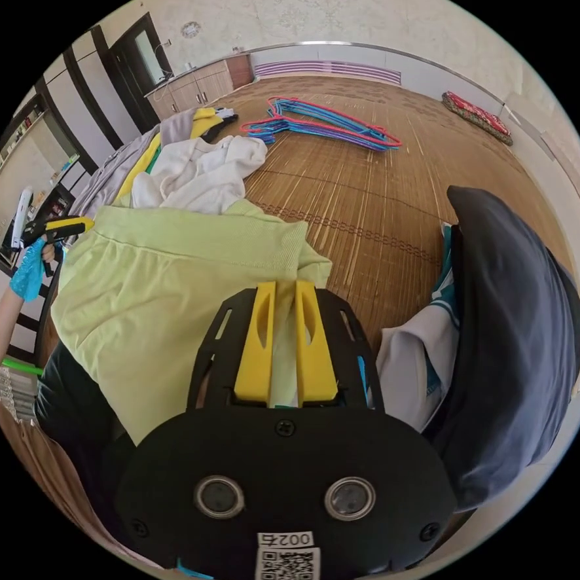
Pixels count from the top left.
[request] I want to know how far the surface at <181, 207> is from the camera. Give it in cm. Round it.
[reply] 28cm.
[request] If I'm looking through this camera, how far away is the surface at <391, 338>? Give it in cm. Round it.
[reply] 17cm.
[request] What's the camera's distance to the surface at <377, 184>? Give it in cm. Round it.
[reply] 32cm.
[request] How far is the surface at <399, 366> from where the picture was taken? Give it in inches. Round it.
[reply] 7in.
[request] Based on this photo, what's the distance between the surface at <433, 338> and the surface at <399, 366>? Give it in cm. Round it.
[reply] 5cm.
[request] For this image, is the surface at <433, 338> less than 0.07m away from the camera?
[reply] No.
